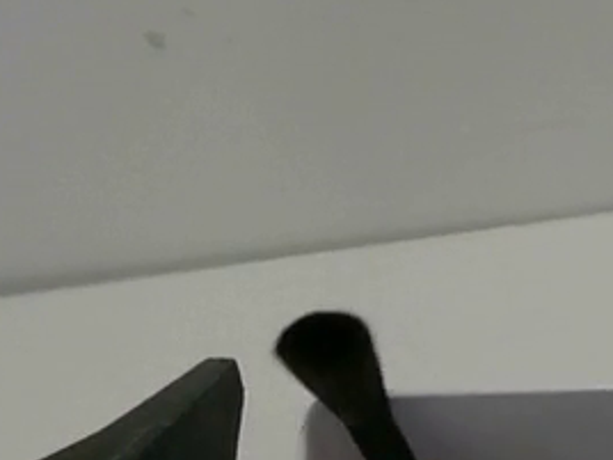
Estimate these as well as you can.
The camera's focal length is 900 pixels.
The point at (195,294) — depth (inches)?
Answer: I'd say 19.1 inches.
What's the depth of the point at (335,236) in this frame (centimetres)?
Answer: It's roughly 48.6 centimetres from the lens.
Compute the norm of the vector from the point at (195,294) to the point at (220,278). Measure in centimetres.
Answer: ~1.6 centimetres
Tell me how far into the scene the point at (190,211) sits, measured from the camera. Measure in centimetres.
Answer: Around 48.4 centimetres.
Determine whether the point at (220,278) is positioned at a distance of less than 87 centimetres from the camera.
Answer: yep
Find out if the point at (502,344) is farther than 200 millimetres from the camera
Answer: yep
